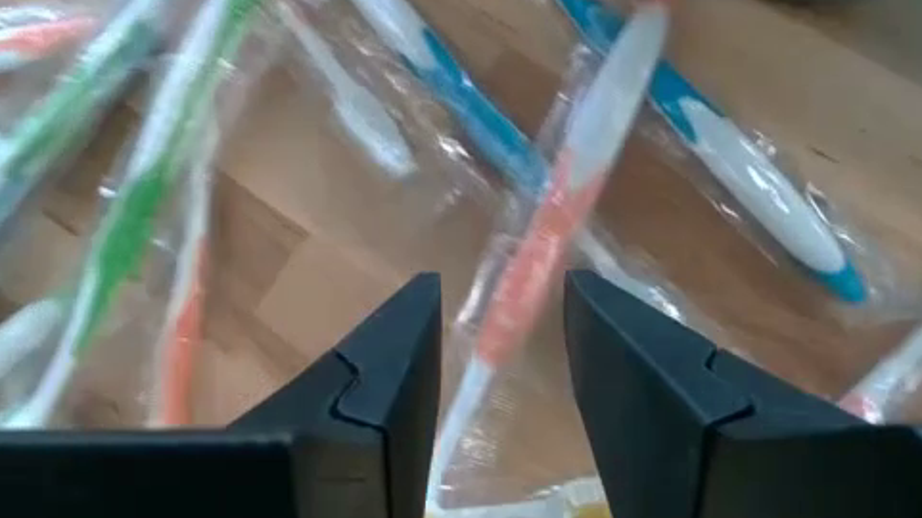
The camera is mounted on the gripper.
If you faced the camera, which of your ears, left or right, would be farther from the blue-handled toothbrush at column 715, row 139?
a: left
b: right
b: right
With pixel x increasing to the right, is the blue-handled toothbrush at column 715, row 139's x-coordinate minus the image centre's x negative or positive?
a: negative
b: positive
b: positive
